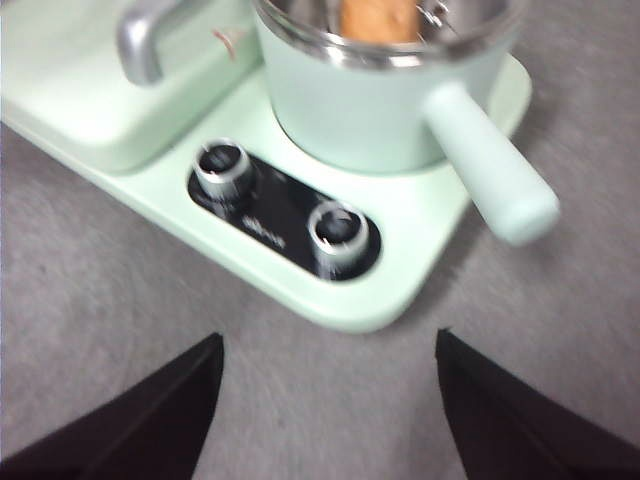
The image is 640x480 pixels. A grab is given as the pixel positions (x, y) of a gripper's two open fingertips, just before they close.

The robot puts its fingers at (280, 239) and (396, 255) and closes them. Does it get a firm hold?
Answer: Yes

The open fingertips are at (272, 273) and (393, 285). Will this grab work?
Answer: No

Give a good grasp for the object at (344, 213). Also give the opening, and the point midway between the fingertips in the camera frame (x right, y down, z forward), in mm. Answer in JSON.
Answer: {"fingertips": [[293, 240], [384, 242]], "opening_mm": 53, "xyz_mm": [6, 2, 262]}

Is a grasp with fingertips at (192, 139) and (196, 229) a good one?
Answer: No

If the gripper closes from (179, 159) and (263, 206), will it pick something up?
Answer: Yes

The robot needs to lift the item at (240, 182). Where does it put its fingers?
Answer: [[215, 135], [226, 224]]

